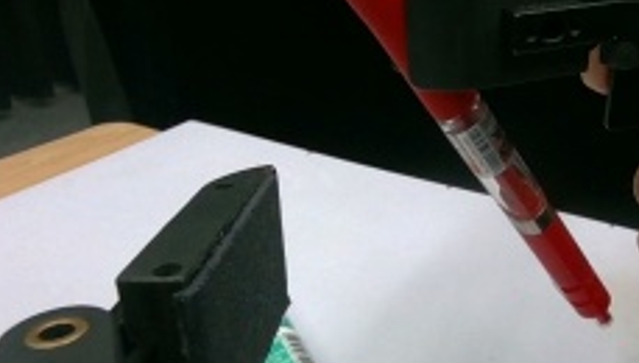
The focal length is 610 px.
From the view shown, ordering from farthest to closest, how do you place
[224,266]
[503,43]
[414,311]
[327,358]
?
1. [414,311]
2. [327,358]
3. [503,43]
4. [224,266]

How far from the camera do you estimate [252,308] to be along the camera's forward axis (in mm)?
97

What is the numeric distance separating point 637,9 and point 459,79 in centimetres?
3.9

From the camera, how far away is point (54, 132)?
2.270m

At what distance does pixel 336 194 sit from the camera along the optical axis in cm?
45.2

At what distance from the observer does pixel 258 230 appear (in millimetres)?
100

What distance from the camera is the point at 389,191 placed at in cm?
45.5

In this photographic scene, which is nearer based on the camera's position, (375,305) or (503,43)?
(503,43)

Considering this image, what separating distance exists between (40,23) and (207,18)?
1418 mm

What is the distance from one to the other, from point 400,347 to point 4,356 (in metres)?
0.246

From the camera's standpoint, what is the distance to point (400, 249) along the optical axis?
38.2 centimetres

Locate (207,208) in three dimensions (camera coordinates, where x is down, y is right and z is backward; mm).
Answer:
(4, -17, -97)

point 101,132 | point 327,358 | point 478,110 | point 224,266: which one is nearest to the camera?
point 224,266

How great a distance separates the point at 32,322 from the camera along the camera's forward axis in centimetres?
7.8

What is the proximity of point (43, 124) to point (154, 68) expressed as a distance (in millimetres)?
1111

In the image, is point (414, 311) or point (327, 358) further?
point (414, 311)

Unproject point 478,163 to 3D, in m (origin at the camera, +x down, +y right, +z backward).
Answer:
(-0.005, 0.040, -0.150)

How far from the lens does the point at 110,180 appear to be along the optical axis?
0.473m

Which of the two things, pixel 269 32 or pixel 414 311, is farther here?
pixel 269 32

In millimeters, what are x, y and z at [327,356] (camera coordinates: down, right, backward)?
(85, 5, -294)

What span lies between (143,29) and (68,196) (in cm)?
100.8

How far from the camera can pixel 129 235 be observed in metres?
0.400

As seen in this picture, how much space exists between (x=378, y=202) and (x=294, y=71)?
0.716 metres
